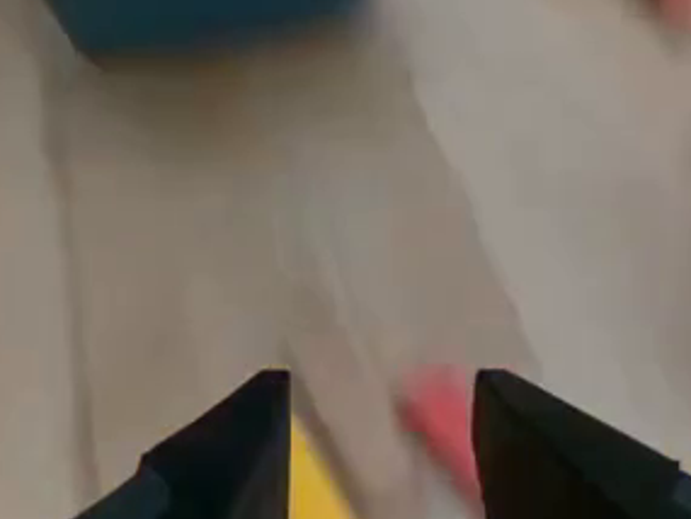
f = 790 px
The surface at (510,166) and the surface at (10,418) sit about twenty-six centimetres from each other.
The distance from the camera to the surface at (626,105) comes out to forty-one centimetres.
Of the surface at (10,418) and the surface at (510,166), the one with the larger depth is the surface at (510,166).
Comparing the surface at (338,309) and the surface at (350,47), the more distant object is the surface at (350,47).
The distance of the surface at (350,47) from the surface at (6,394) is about twenty-six centimetres.
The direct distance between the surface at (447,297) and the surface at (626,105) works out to fifteen centimetres.
